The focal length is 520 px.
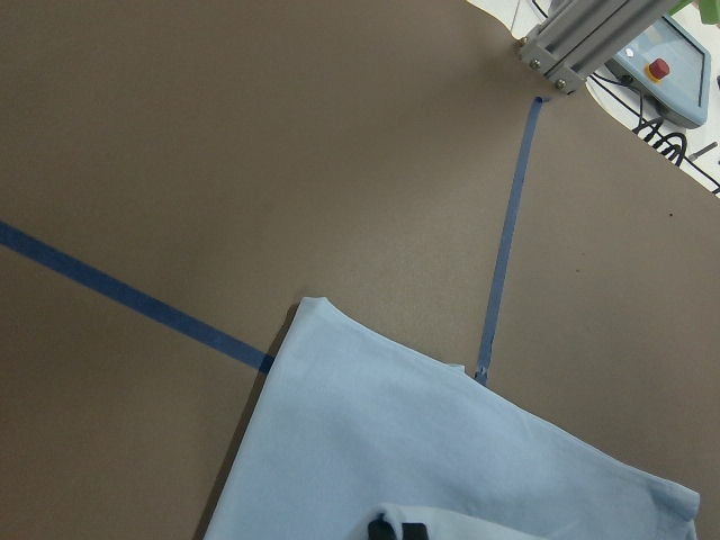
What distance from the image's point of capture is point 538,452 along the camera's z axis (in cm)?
34.6

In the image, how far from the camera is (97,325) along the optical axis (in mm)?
255

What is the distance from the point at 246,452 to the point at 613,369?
0.295 m

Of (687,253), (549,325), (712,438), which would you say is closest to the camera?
(549,325)

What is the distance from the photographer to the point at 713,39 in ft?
3.284

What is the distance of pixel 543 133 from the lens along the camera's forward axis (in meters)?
0.483

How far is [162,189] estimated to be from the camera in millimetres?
297

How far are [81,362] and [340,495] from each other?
0.146 meters

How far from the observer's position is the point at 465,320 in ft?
1.184

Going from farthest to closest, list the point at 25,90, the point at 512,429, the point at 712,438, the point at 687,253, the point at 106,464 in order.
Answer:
the point at 687,253, the point at 712,438, the point at 512,429, the point at 25,90, the point at 106,464

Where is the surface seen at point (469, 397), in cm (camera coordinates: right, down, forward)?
(7.0, 8.0, 33.6)

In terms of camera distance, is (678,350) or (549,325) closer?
(549,325)

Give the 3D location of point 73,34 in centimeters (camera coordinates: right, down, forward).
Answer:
(-16.9, -14.1, 30.7)

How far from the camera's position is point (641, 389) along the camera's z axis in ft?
1.367

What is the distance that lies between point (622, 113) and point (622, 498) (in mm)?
580

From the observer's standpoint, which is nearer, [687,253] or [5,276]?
[5,276]

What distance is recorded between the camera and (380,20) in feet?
1.433

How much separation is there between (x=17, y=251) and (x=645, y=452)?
43.0 centimetres

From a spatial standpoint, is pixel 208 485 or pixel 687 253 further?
pixel 687 253

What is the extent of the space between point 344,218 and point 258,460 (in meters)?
0.159

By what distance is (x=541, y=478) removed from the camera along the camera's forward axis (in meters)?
0.340

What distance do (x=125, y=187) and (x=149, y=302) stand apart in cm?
6.8

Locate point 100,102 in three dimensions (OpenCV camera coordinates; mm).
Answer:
(-149, -98, 300)
